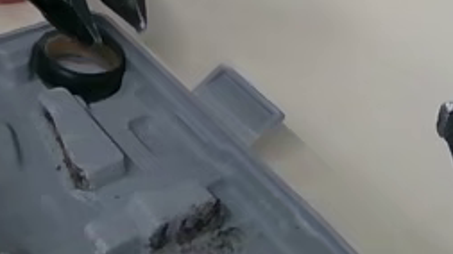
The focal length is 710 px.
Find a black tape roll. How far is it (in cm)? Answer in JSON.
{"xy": [56, 50], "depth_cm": 32.2}
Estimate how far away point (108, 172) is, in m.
0.28
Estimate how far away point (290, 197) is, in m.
0.26
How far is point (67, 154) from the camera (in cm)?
28.2
